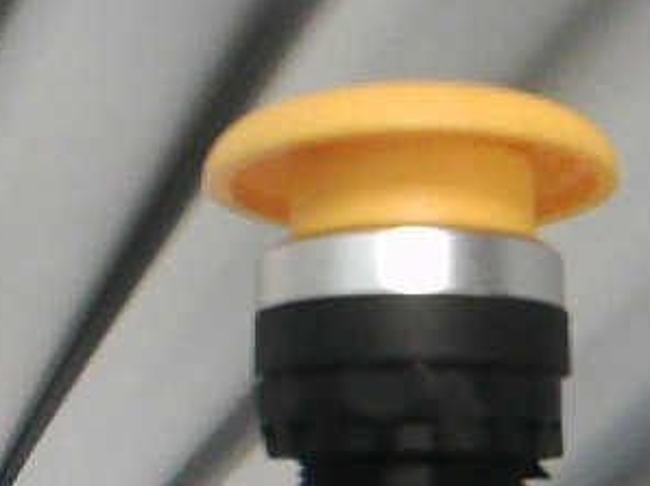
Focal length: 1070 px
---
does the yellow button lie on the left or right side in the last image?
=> right
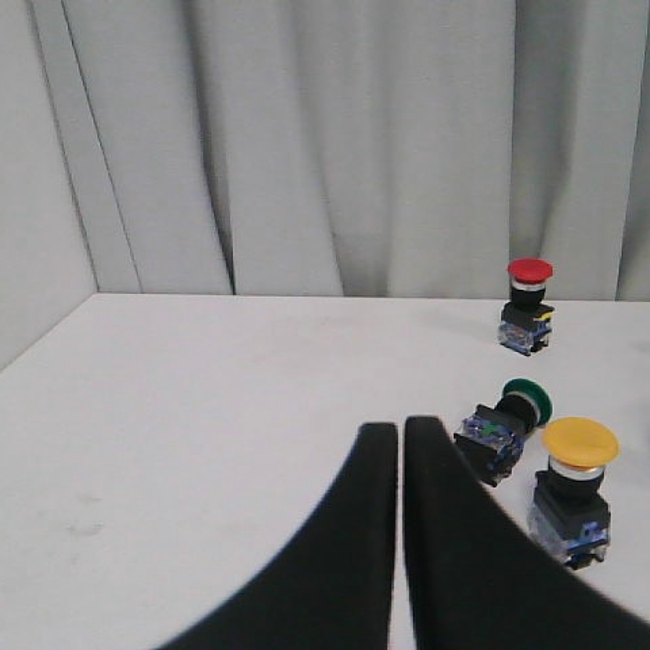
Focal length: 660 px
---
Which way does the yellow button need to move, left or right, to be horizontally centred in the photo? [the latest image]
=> left
